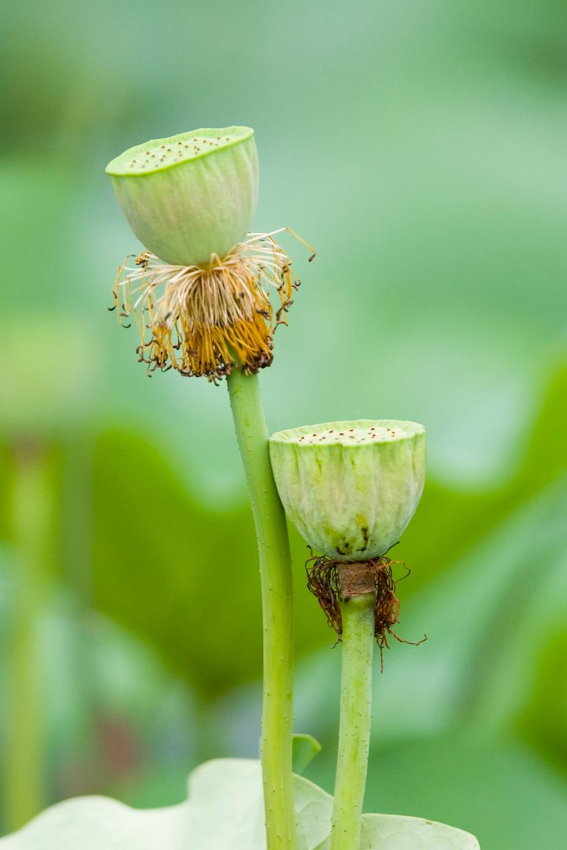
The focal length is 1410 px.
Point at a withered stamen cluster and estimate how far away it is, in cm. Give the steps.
Location: (209, 308)
Edges: (121, 323), (297, 287)
Span in pixels = sqrt((297 - 121)^2 + (323 - 287)^2) = 180 px
True span ≈ 7.1 cm
Depth = focal length * true span / span in pixels = 1410 * 7.1 / 180 = 55.6 cm
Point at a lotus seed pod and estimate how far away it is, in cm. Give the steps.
Location: (350, 483)
Edges: (278, 487), (423, 479)
Span in pixels = sqrt((423 - 278)^2 + (487 - 479)^2) = 145 px
True span ≈ 5.5 cm
Depth = focal length * true span / span in pixels = 1410 * 5.5 / 145 = 53.5 cm
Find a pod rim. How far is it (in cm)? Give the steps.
Location: (345, 425)
Edges: (270, 437), (423, 427)
Span in pixels = sqrt((423 - 270)^2 + (437 - 427)^2) = 153 px
True span ≈ 6.3 cm
Depth = focal length * true span / span in pixels = 1410 * 6.3 / 153 = 58.1 cm
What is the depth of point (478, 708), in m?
0.844
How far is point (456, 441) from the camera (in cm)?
87.4
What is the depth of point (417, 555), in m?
0.866
